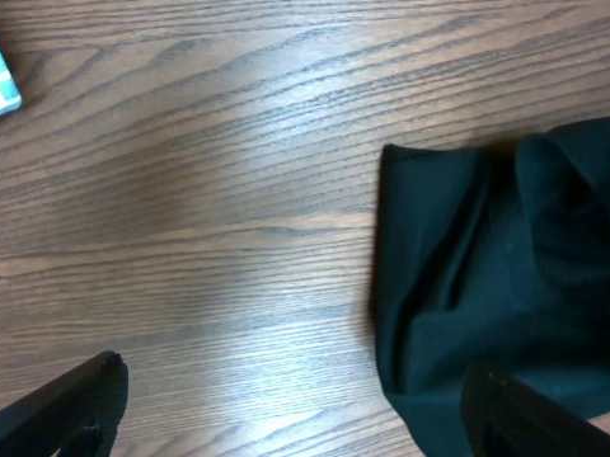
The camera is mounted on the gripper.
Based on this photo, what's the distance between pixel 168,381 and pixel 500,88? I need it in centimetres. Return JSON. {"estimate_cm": 32.1}
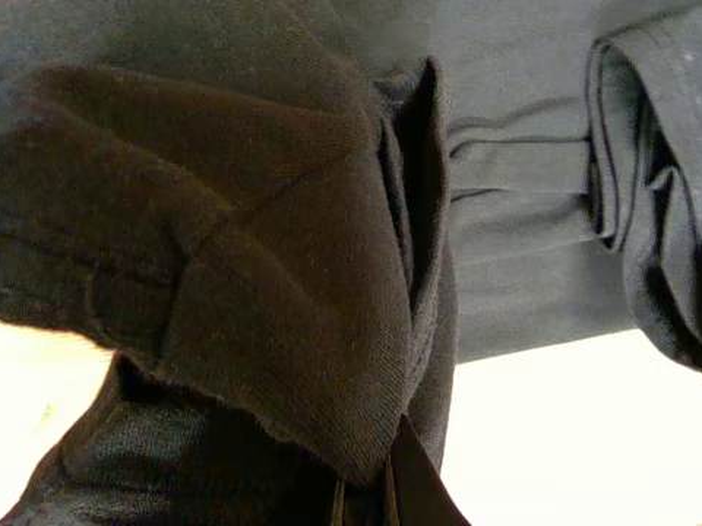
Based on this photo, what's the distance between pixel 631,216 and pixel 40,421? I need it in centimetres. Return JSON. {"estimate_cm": 33.6}
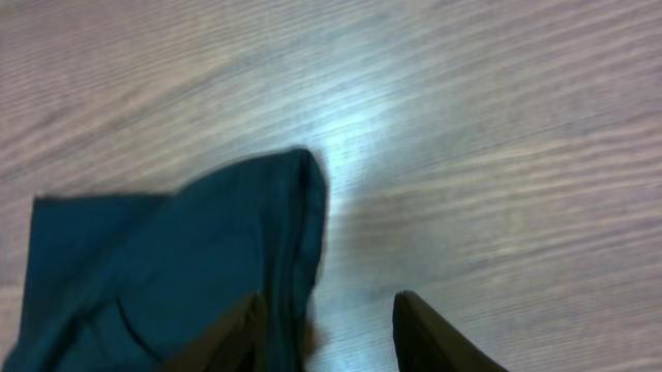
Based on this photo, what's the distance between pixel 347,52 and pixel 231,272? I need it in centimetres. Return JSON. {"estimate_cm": 18.2}
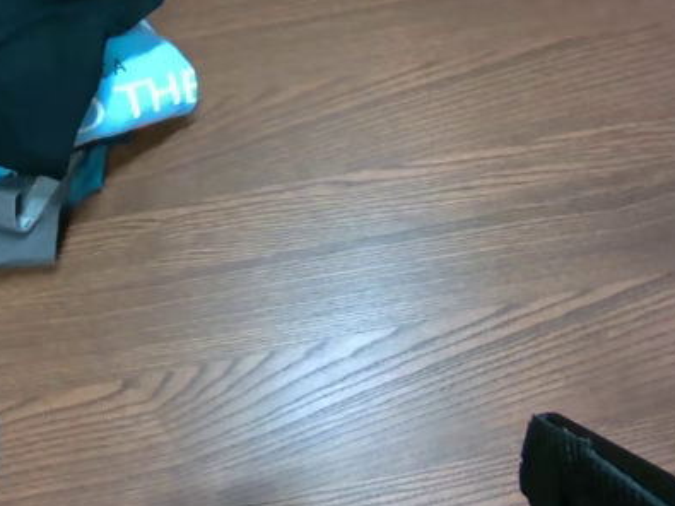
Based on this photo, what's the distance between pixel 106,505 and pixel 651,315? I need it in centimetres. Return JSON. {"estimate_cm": 51.4}
